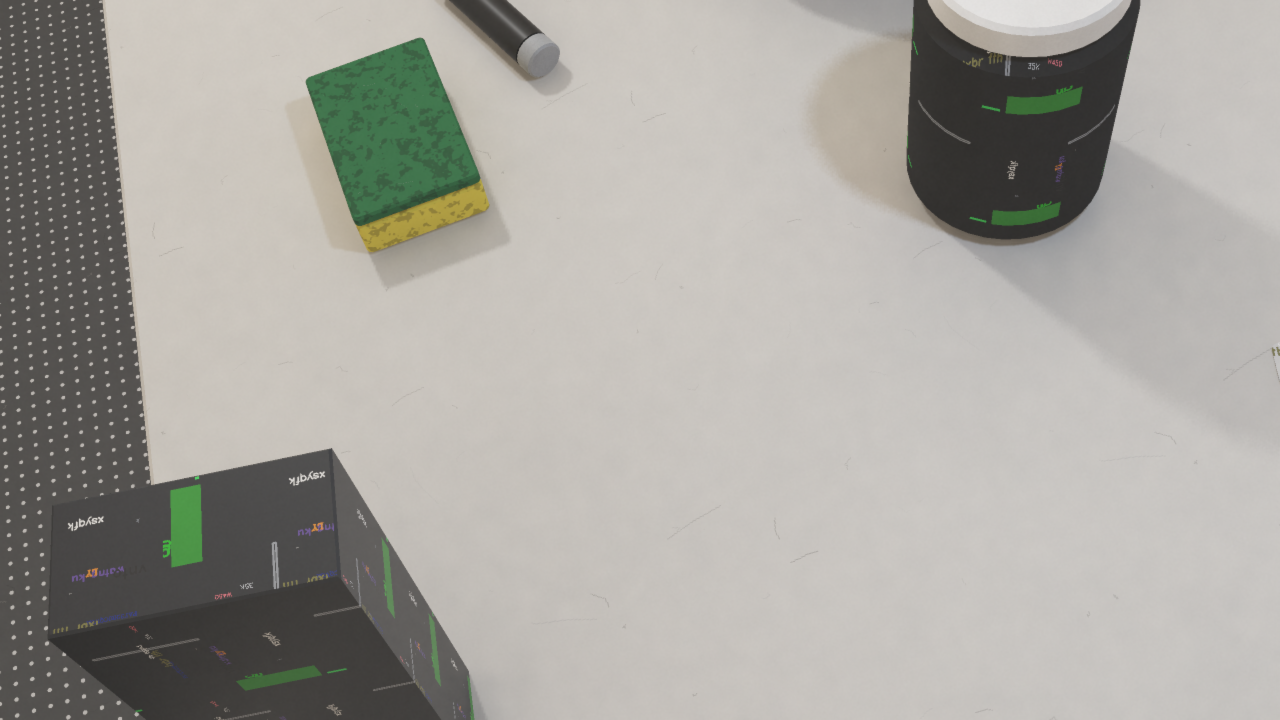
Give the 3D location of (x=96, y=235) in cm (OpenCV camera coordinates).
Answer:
(-56.6, -13.0, 164.2)

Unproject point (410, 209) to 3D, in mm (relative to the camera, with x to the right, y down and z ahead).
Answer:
(-98, -64, 674)

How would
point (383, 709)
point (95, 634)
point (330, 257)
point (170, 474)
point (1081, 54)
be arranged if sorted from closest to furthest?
point (95, 634) < point (383, 709) < point (1081, 54) < point (170, 474) < point (330, 257)

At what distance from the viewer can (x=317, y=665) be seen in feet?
1.50

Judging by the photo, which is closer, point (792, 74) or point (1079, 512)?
point (1079, 512)

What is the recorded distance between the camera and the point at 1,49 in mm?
1797

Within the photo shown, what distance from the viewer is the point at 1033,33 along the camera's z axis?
547 mm

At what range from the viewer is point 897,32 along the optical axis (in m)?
0.72

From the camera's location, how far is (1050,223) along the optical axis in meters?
0.64

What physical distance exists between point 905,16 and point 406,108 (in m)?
0.23

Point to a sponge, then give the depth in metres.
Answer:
(396, 145), 0.684 metres

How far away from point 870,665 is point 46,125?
1.42 metres

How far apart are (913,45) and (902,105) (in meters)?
0.10

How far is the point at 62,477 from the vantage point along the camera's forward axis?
4.908ft

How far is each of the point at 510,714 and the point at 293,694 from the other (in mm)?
122

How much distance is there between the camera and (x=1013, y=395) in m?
0.62

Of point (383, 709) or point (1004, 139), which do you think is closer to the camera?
point (383, 709)

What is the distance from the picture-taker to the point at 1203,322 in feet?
2.05
